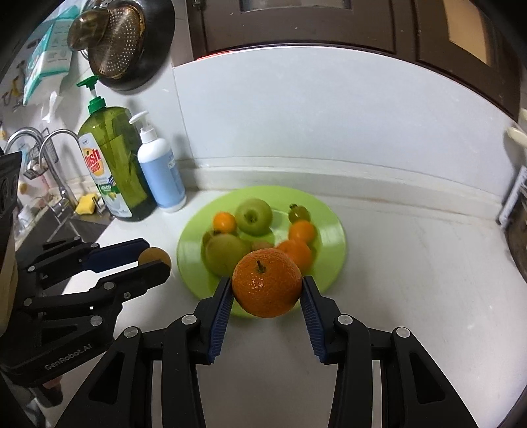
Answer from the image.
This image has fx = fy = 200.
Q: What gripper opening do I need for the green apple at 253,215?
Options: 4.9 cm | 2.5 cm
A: 4.9 cm
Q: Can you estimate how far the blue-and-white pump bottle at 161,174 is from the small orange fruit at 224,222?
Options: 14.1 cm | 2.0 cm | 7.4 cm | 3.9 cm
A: 14.1 cm
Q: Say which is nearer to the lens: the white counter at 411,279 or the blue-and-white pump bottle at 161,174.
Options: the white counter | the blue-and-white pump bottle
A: the white counter
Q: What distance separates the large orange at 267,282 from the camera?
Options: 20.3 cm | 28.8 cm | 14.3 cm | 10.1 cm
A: 10.1 cm
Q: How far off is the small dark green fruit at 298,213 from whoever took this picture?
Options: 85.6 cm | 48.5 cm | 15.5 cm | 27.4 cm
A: 27.4 cm
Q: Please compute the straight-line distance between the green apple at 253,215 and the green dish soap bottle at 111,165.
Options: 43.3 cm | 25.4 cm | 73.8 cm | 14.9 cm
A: 25.4 cm
